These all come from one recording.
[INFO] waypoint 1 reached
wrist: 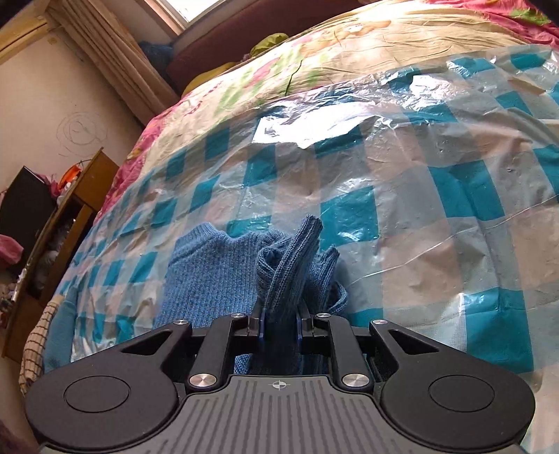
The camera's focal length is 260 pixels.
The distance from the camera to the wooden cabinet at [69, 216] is 1.164 metres.
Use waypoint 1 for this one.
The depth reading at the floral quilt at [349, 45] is 0.459 metres.
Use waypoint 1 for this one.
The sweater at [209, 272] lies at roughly 0.219 metres from the camera.
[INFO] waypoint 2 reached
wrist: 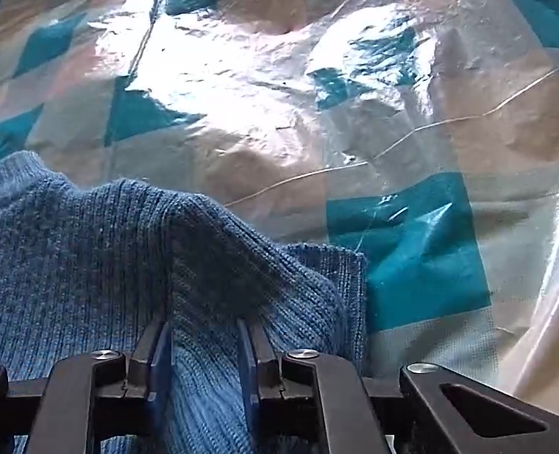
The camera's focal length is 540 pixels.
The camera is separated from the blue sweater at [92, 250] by 0.190 metres.
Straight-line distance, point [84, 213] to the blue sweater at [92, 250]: 0.018 metres.
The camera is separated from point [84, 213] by 0.200 metres.
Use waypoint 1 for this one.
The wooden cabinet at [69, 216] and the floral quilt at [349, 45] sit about 1.594 metres from each other.
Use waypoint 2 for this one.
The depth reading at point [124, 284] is 0.176 metres.
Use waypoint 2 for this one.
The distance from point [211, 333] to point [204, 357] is 0.007 metres.
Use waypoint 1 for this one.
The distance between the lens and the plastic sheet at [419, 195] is 0.182 metres.
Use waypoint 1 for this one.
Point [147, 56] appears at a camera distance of 1.657 metres.
